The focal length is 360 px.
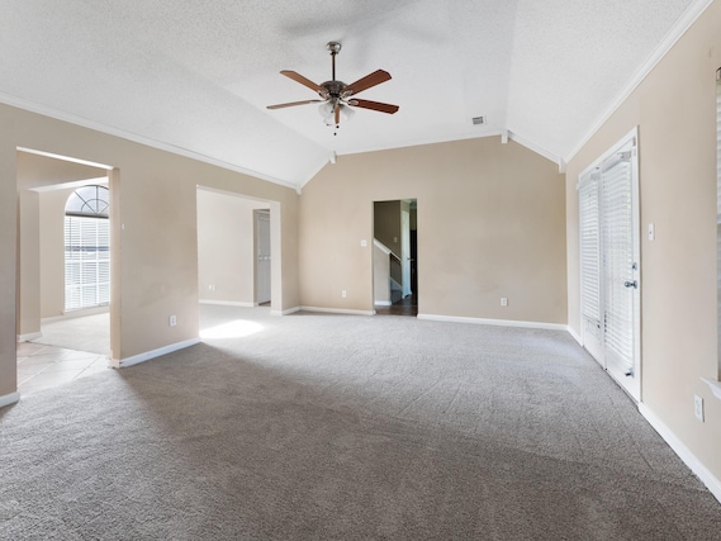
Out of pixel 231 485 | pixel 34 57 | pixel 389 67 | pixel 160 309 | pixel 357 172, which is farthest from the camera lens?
pixel 357 172

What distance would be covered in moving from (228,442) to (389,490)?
1.07 metres

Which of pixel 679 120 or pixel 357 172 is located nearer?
pixel 679 120

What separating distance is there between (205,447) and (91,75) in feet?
10.4

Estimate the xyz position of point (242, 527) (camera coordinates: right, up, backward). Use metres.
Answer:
(-0.51, -1.12, -1.54)

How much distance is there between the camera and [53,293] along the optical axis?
6247mm

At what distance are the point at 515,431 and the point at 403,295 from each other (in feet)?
21.0

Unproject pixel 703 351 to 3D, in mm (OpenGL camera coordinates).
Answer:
(1772, -418, -1852)

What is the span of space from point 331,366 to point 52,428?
221 cm

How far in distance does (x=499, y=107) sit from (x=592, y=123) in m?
1.17

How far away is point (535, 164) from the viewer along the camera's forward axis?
532 centimetres

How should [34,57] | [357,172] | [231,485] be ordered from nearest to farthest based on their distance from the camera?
[231,485] < [34,57] < [357,172]

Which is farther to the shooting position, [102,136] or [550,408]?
[102,136]

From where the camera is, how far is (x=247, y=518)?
1592 millimetres

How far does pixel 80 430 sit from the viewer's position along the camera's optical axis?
2.42m

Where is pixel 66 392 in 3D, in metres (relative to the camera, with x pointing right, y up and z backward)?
(-2.57, -1.06, -3.09)

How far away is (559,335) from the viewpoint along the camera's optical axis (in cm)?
492

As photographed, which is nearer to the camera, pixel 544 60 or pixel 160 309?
pixel 544 60

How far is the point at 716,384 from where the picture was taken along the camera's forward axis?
1.69 meters

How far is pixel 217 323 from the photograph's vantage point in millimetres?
5998

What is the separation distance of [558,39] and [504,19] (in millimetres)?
428

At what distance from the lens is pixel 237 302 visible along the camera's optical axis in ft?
26.5

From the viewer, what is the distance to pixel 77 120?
332 cm
